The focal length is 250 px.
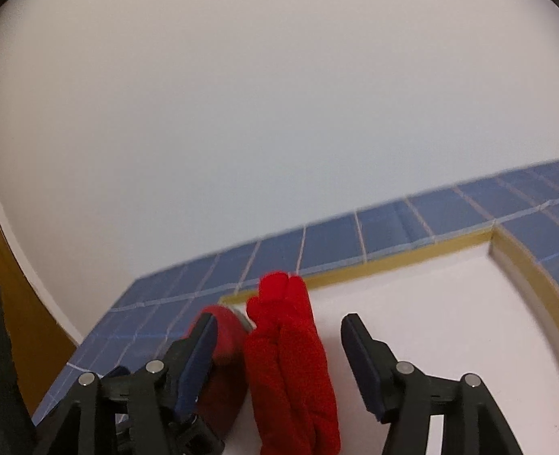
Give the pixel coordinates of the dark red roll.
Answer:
(227,339)

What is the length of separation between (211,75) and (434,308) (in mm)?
406

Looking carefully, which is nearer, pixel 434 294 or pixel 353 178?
pixel 434 294

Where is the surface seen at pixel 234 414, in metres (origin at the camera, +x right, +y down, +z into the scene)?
(-0.034, 0.139, 0.149)

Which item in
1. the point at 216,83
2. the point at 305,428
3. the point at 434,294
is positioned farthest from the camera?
the point at 216,83

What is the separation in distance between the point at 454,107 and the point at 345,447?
46.0 cm

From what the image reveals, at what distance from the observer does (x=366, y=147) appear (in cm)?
36.6

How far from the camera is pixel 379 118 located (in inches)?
13.39

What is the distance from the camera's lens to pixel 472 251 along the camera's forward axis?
0.607ft

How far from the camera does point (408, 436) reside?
4.1cm

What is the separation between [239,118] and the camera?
14.21 inches

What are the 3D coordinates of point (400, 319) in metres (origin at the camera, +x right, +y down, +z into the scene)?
(0.095, 0.070, 0.172)

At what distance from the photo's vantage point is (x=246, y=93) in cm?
34.0

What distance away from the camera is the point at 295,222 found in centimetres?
43.9

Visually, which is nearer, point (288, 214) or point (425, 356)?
point (425, 356)

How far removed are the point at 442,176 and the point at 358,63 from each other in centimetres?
23.2

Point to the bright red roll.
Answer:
(292, 379)

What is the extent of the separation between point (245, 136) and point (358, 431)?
388 mm

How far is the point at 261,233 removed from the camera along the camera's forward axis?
45.8cm
